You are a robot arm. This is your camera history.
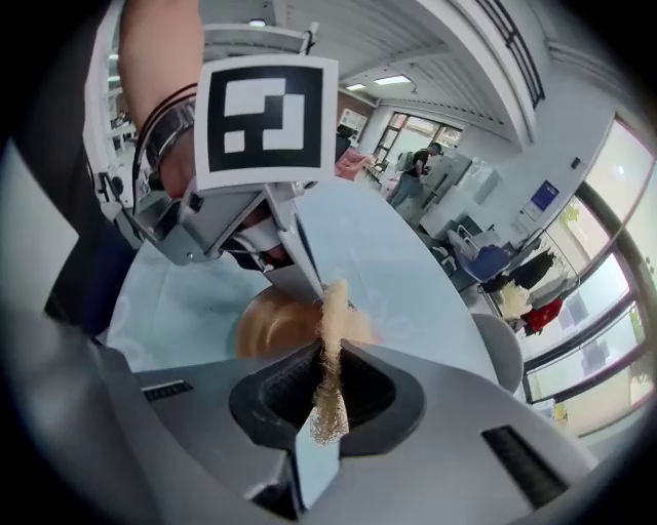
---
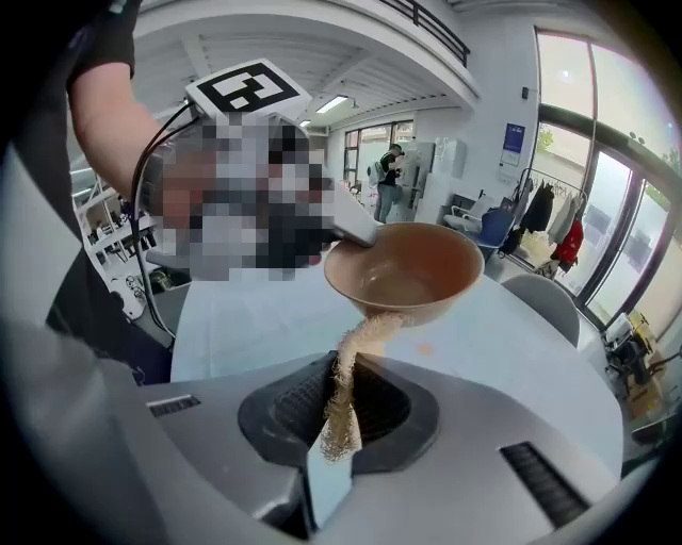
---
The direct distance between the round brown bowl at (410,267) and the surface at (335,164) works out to 617.1 cm.
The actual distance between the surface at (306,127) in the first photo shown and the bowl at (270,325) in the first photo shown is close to 16.9 cm.
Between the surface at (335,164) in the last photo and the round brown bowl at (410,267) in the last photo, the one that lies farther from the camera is the surface at (335,164) in the last photo.
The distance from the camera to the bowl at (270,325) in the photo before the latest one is 14.9 cm.
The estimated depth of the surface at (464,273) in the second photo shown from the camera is 11.6 cm.
